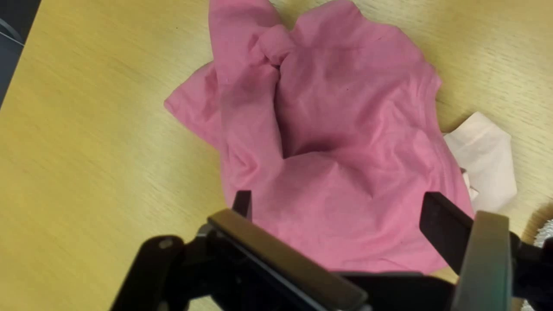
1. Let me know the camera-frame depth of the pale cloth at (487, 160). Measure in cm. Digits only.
27.5
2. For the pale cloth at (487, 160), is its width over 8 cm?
no
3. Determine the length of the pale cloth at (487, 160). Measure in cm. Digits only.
8.4
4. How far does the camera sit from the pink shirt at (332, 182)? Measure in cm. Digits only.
25.9
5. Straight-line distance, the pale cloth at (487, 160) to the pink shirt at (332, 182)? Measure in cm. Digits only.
14.0
